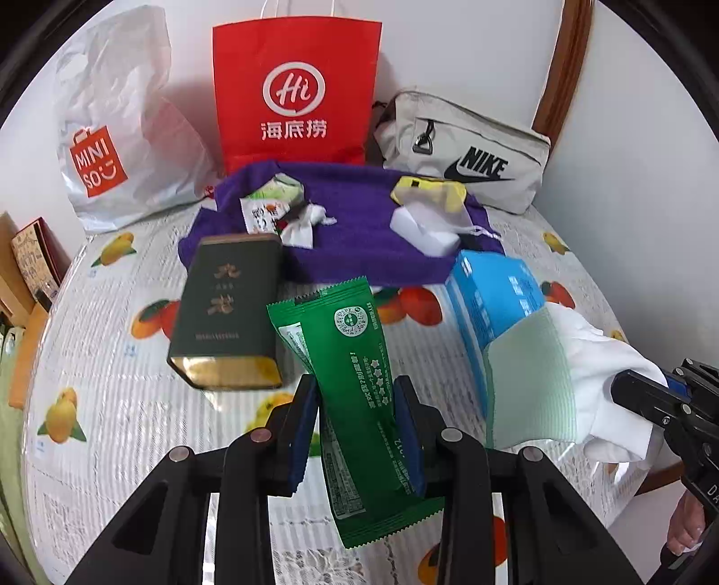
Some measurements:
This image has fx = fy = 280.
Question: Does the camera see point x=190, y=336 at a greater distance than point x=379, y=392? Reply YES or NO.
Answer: YES

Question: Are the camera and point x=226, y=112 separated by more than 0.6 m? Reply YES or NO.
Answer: NO

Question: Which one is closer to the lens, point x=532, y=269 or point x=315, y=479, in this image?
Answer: point x=315, y=479

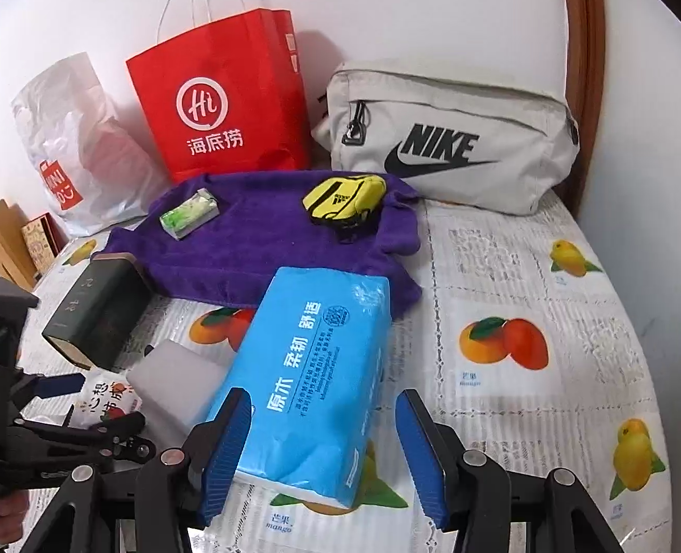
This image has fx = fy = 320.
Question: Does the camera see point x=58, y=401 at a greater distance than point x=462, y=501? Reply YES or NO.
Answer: YES

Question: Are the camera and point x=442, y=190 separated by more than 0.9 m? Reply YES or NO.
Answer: NO

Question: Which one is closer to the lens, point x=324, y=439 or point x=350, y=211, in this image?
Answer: point x=324, y=439

